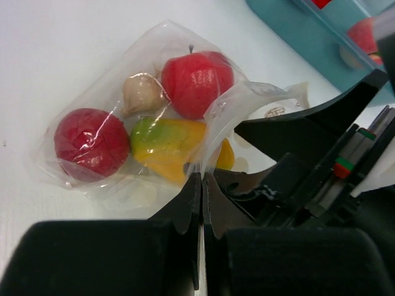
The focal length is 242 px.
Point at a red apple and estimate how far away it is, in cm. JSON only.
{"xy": [195, 83], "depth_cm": 23.3}
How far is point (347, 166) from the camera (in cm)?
10.3
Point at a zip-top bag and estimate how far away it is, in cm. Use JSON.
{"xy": [154, 49], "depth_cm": 30.1}
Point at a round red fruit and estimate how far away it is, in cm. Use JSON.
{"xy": [89, 140], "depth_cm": 19.9}
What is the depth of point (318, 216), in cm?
10.3
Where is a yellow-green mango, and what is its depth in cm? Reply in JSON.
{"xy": [166, 145], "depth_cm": 23.2}
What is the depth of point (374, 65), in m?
0.304
